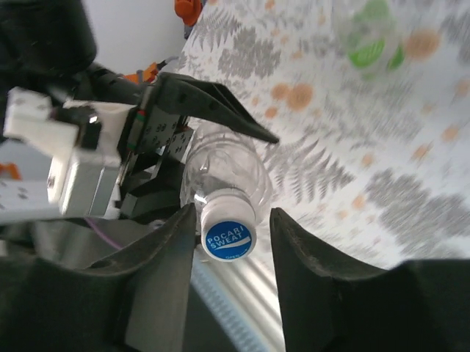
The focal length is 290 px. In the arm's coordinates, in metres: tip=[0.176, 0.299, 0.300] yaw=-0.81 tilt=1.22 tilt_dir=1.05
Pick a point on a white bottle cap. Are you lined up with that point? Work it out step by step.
White bottle cap: at (228, 231)
Going straight down, the gripper lands at: (233, 211)
Offset right in the image ≈ -0.002 m
Offset up in the image ≈ -0.011 m
Image right, in the arm's axes = (cos(yaw), sin(yaw)) = (cos(-0.81), sin(-0.81)) = (0.689, -0.724)
Image up, in the arm's axes = (-sin(yaw), cos(yaw)) = (0.724, 0.689)
Move = offset right × image right + offset up × image up = -0.002 × (0.689, -0.724) + (-0.011) × (0.724, 0.689) = (-0.009, -0.006) m
New position = tip + move = (0.176, 0.299) + (-0.009, -0.006) = (0.167, 0.293) m
Distance to move = √((-0.009)² + (-0.006)²) = 0.011 m
Lined up (within 0.02 m)? 0.011 < 0.02, so yes
